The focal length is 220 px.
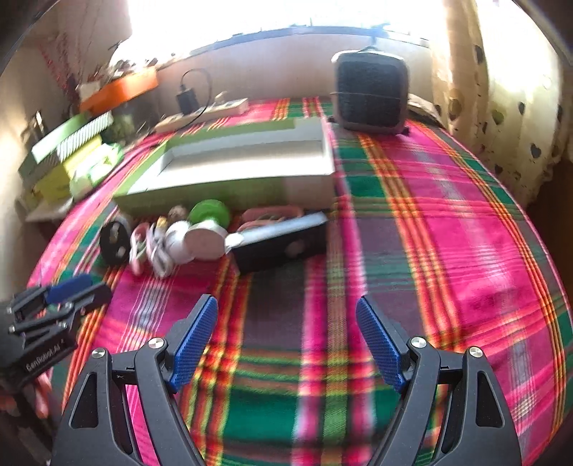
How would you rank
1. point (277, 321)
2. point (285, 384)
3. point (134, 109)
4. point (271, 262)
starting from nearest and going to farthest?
point (285, 384)
point (277, 321)
point (271, 262)
point (134, 109)

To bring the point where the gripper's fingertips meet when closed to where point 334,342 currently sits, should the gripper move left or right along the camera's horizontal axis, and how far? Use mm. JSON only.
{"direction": "right", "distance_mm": 27}

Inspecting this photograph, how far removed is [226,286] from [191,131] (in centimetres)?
42.2

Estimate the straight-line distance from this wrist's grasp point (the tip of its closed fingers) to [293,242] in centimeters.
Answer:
3.7

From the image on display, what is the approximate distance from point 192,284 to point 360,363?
0.123m

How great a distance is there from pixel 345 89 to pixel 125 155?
52.1cm

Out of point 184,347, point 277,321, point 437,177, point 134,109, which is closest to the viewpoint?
point 184,347

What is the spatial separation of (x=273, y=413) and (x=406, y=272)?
121 mm

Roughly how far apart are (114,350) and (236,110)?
498mm

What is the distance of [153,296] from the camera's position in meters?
0.145

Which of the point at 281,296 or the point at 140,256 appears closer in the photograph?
the point at 281,296

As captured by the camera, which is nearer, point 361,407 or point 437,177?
point 361,407

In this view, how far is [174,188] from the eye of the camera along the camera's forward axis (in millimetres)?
184

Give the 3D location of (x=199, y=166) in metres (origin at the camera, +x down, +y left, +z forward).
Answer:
(-0.100, 0.116, 0.272)

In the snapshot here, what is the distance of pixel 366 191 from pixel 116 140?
0.731m

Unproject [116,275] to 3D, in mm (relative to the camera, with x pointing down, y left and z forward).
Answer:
(33, 159, 163)

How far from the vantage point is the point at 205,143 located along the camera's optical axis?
29.7 cm

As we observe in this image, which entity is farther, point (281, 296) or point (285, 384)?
point (281, 296)

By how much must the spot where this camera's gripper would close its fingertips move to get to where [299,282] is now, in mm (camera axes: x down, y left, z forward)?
(-9, -9, 13)

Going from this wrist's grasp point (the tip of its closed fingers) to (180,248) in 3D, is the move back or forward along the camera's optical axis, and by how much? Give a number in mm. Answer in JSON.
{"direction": "forward", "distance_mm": 21}

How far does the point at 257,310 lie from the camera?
0.132 metres

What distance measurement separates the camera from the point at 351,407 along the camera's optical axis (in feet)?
0.279

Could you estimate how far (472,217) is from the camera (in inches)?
6.28

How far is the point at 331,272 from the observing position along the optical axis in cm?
14.4

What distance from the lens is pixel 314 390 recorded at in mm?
95

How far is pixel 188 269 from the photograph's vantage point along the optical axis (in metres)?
0.160

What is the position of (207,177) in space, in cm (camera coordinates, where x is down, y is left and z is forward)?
(-7.5, 9.3, 24.6)
